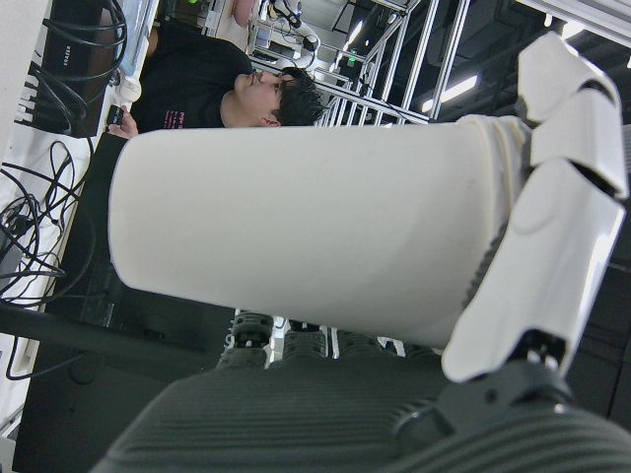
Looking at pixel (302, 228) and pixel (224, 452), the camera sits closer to pixel (224, 452).
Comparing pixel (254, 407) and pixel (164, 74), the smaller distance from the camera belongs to pixel (254, 407).
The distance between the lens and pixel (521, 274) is 7.9 cm.
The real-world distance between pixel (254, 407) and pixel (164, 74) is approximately 146.5 cm.
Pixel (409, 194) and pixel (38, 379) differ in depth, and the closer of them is pixel (409, 194).
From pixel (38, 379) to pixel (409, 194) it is 72.9 cm.
